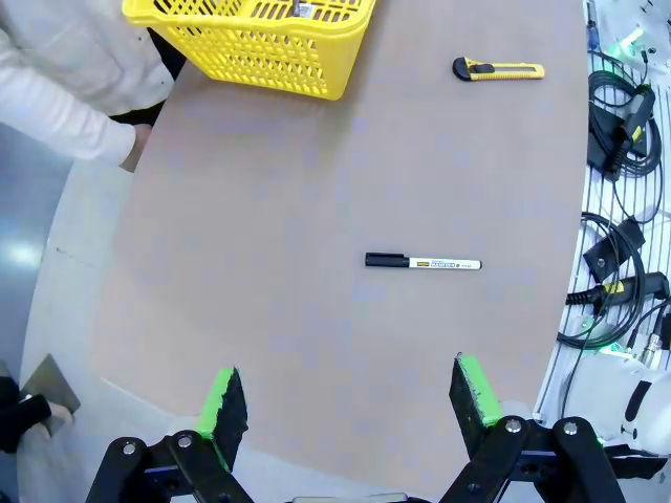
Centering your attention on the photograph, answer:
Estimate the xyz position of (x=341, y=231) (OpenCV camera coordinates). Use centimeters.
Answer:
(0.8, -2.8, 44.2)

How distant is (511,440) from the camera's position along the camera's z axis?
3.28 inches

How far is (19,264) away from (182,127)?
166.4 cm

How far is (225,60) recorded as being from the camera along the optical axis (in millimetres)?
386

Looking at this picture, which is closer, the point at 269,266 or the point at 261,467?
the point at 269,266

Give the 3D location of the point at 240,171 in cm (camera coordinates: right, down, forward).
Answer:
(-11.7, -10.5, 45.8)

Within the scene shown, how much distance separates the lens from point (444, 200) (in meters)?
0.44

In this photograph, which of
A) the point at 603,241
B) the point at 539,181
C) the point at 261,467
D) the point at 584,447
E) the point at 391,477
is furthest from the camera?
the point at 261,467

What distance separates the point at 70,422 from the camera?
1.30 meters

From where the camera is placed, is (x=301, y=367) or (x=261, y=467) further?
(x=261, y=467)

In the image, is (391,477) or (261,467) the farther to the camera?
(261,467)

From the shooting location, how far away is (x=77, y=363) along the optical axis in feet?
4.35

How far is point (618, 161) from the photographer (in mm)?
542

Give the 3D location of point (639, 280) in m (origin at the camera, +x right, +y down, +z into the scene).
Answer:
(0.538, 0.044, 0.515)

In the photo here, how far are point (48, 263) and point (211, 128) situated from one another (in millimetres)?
1491

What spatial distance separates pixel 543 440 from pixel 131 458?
0.373 ft

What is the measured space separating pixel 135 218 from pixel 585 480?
52.1 cm

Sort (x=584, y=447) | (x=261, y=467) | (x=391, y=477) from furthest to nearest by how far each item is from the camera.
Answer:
1. (x=261, y=467)
2. (x=391, y=477)
3. (x=584, y=447)

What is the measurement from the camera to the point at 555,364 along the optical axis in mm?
538

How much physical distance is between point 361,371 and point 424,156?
26.8 centimetres

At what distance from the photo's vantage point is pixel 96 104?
497mm

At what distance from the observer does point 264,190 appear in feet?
1.49

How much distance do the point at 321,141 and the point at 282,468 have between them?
123.0 centimetres
